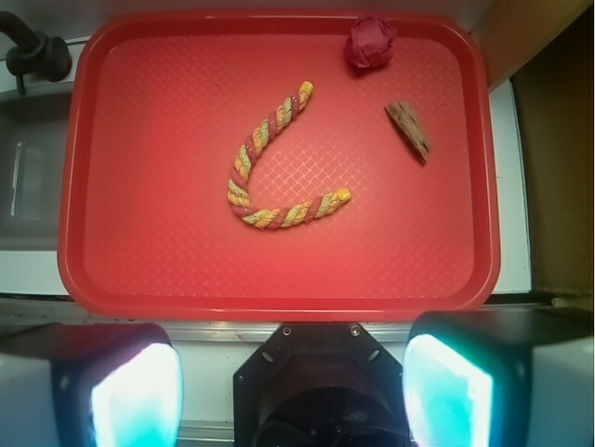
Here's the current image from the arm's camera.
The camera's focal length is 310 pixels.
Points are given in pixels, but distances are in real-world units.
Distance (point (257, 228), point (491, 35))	30 cm.
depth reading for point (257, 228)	29 cm.
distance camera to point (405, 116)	29 cm.
